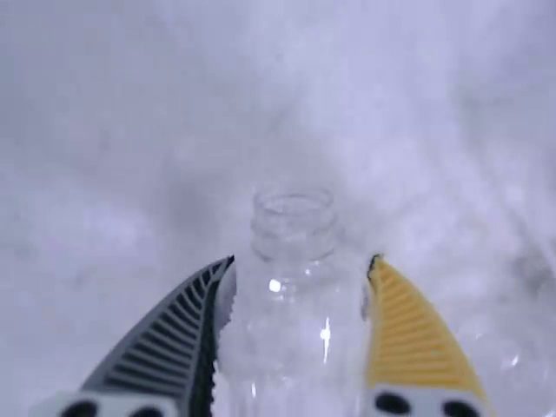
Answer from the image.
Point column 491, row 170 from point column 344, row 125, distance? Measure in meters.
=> 0.058 meters
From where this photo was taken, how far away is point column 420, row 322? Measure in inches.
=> 3.9 inches
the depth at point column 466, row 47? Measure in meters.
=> 0.137 meters
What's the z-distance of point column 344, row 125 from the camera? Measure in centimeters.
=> 15.0 centimeters
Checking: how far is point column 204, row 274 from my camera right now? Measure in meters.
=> 0.118 meters
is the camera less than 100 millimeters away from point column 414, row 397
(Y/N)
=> Y
